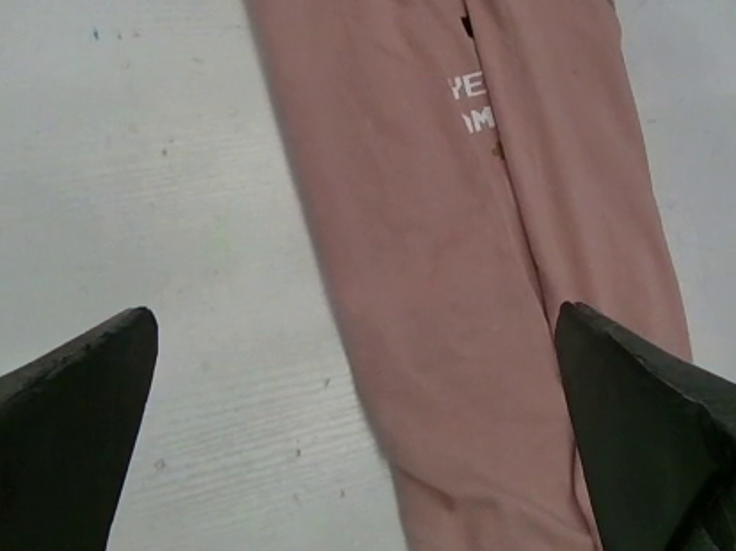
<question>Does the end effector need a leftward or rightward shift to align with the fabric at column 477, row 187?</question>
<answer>right</answer>
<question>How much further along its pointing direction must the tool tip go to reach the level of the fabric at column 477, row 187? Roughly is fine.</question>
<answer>19 centimeters</answer>
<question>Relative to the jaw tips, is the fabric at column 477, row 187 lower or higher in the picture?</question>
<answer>higher</answer>
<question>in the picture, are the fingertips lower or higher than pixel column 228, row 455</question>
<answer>higher</answer>
